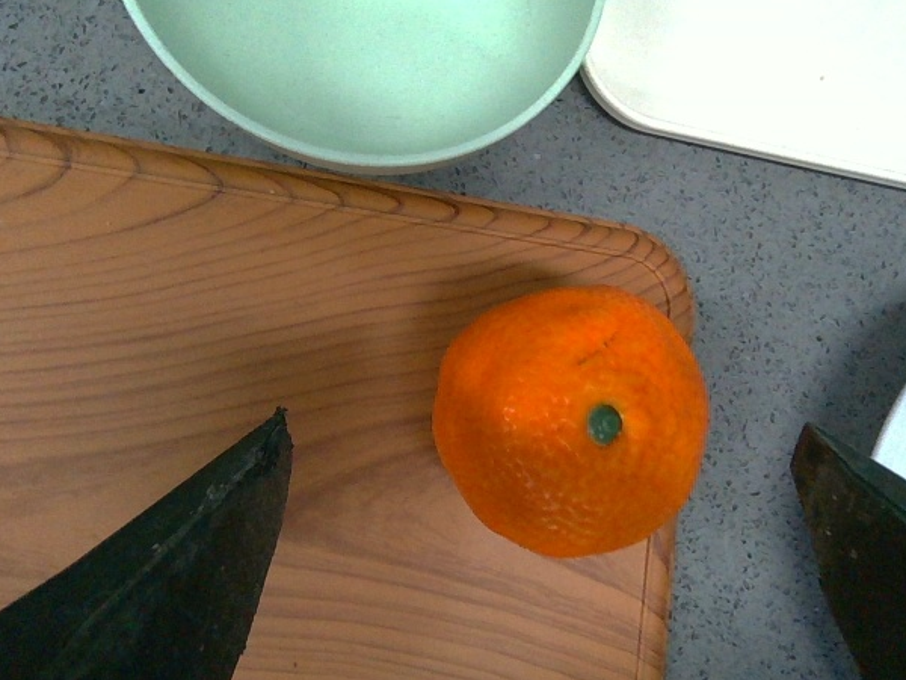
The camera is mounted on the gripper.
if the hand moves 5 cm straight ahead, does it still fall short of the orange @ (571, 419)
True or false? false
